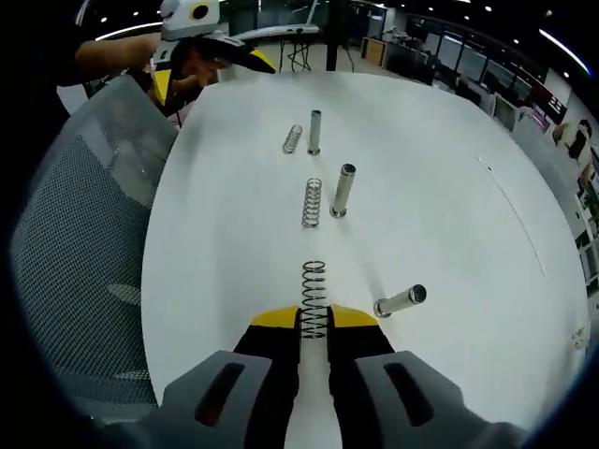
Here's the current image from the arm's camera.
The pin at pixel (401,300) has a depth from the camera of 11cm.
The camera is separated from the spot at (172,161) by 24cm.
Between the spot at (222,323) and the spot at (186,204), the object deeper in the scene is the spot at (186,204).
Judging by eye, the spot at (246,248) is 17cm from the camera.
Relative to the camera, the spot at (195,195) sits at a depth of 20cm.
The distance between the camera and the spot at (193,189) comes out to 21cm.
